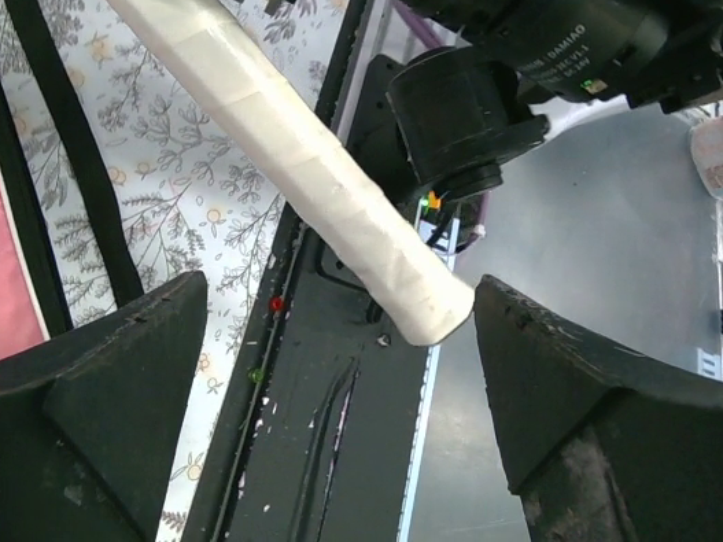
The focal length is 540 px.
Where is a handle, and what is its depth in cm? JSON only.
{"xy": [301, 144], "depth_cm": 16.1}
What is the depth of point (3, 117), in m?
0.299
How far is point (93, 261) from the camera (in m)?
0.321
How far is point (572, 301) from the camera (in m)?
0.501
